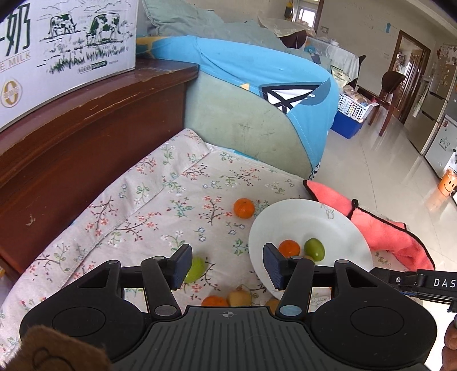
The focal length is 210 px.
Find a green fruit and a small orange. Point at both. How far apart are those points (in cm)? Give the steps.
Green fruit: at (314, 249), depth ≈ 26.6 cm
Small orange: at (243, 206), depth ≈ 32.1 cm
Offset in the image plane ≈ 11.0 cm
Depth offset = 32.1 − 26.6 = 5.5 cm
Distance = √(offset in the image plane² + depth offset²) = √(11.0² + 5.5²) = 12.3 cm
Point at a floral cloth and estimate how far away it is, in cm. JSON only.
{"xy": [176, 197], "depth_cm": 34.1}
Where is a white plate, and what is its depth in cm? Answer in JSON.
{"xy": [299, 221], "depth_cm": 33.2}
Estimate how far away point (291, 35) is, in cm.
143.4
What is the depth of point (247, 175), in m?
0.418
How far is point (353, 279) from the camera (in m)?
0.076
